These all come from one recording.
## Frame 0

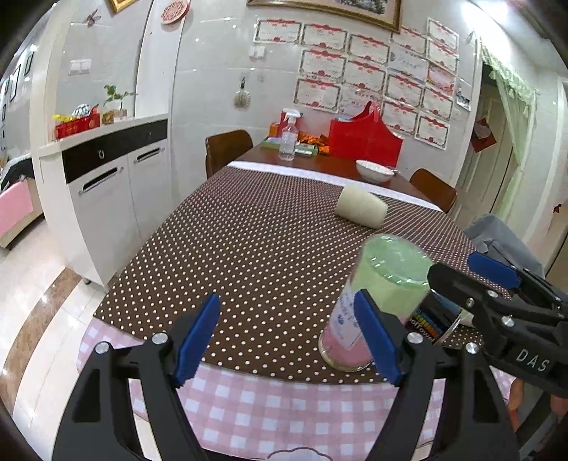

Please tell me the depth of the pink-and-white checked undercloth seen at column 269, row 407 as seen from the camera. 0.154m.
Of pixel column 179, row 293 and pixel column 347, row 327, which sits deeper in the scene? Pixel column 179, row 293.
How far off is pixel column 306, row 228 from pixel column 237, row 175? 0.311m.
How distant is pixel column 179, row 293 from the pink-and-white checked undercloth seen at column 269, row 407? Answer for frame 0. 0.172m.
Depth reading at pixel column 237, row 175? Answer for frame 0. 0.617m.
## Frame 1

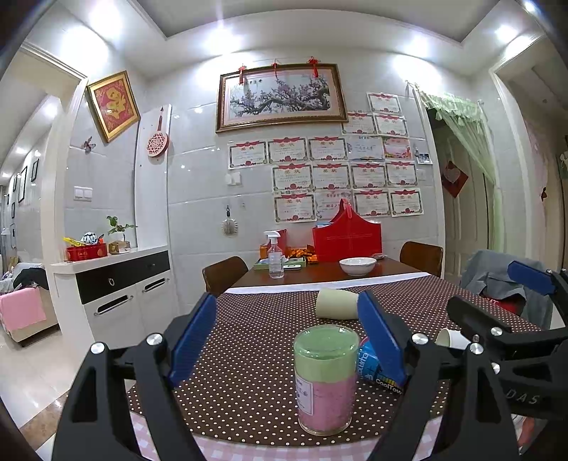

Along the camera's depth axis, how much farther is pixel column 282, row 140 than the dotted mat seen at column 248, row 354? 1.046m.
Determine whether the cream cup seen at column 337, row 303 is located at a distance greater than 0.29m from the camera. Yes.
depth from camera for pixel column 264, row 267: 1.197m.
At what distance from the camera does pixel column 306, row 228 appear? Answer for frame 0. 0.425m.
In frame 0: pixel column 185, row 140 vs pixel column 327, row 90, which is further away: Pixel column 185, row 140.
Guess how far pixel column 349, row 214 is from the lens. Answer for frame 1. 1.221m.
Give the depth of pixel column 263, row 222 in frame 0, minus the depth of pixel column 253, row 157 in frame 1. -1.029m.
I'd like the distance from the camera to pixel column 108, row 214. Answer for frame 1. 1.174m.
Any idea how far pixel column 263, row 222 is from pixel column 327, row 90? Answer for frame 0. 1.115m.
